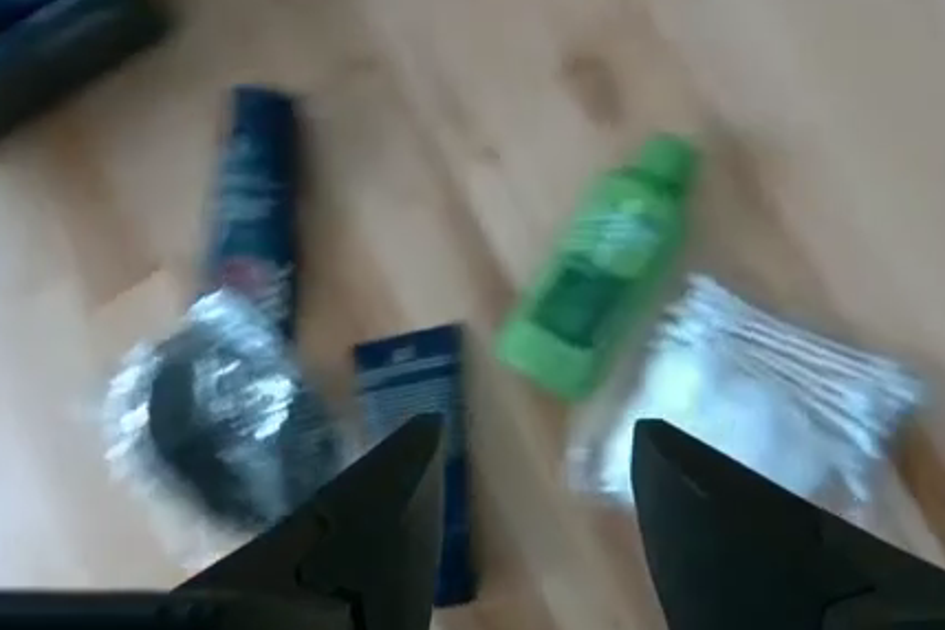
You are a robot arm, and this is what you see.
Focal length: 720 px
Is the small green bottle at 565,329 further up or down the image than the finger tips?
In the image, the small green bottle at 565,329 appears further up.
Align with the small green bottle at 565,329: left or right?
With the gripper as reference, the small green bottle at 565,329 sits to the right.
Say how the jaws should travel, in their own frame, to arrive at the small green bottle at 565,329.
The TCP reaches the small green bottle at 565,329 after a tool-frame translation of 2.1 centimetres right, 2.7 centimetres down and 13.9 centimetres forward.
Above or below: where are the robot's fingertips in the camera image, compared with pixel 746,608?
The robot's fingertips appear above pixel 746,608 in the camera image.
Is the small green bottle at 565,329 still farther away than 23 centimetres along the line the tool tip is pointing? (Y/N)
N
